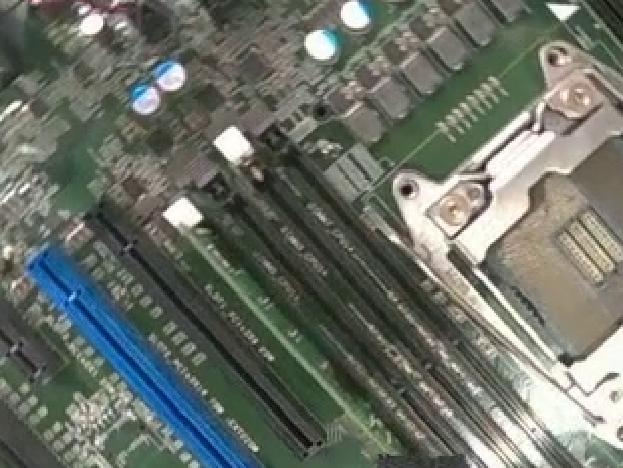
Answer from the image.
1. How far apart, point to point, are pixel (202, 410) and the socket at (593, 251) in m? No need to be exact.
Approx. 0.12 m.
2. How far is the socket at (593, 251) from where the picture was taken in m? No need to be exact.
Approx. 0.22 m.
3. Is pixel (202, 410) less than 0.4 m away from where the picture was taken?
Yes.
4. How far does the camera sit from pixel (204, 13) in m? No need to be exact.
Approx. 0.23 m.
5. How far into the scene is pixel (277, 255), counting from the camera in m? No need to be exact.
Approx. 0.22 m.
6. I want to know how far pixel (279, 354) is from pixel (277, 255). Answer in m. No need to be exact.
Approx. 0.03 m.
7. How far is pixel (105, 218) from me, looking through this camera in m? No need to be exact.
Approx. 0.22 m.
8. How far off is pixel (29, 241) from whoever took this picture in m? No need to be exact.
Approx. 0.23 m.
